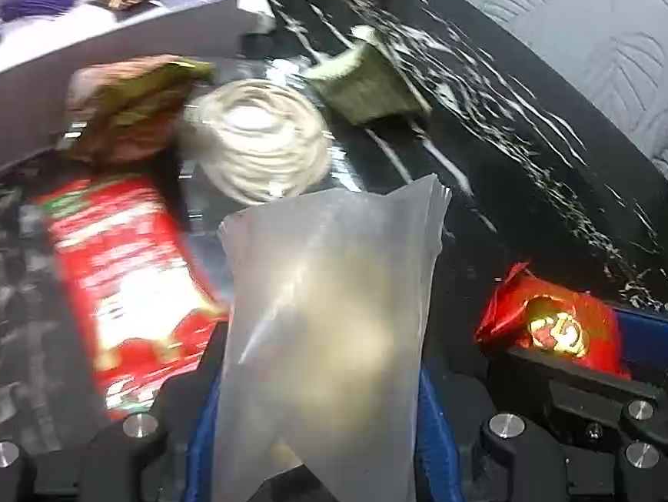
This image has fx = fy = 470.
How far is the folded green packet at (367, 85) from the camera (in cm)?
26.8
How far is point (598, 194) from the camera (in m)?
0.261
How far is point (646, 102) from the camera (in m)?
0.345
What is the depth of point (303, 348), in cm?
10.3
